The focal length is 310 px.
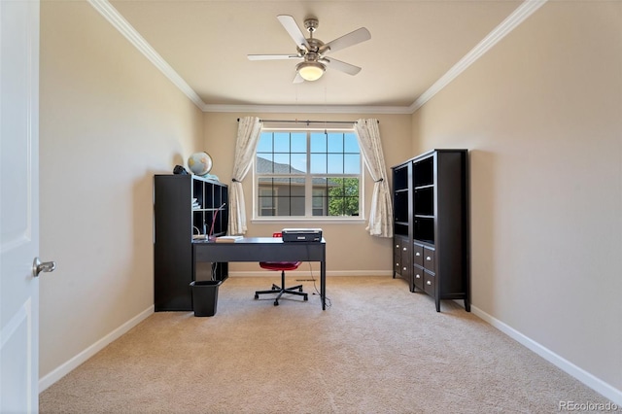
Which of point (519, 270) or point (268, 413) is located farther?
point (519, 270)

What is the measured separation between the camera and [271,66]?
3.45m

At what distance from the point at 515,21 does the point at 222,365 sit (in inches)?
137

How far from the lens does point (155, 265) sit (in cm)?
328

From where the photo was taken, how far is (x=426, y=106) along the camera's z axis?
447 centimetres

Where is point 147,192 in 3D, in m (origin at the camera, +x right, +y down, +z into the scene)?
(-1.64, -0.14, 3.13)

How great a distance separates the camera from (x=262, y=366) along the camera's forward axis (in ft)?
7.13

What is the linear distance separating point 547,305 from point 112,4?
13.0 feet

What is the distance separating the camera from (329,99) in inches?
180

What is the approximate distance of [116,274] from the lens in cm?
263

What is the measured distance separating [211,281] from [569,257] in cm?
310

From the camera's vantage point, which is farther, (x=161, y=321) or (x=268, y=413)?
(x=161, y=321)

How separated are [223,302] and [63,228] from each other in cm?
191

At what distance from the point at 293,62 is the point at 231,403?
313 centimetres

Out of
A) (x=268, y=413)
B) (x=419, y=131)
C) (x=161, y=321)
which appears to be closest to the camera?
(x=268, y=413)

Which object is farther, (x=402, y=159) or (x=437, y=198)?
(x=402, y=159)

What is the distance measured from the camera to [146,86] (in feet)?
10.2

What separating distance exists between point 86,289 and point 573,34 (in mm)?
3771

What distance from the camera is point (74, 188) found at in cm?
214

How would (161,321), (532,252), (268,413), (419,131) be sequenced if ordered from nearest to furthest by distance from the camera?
(268,413), (532,252), (161,321), (419,131)

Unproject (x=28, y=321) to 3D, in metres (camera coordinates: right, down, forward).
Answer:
(-0.92, 0.37, 1.01)

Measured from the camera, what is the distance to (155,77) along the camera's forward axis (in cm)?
331

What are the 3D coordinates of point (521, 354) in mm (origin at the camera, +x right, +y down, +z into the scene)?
(1570, 1099, 2330)
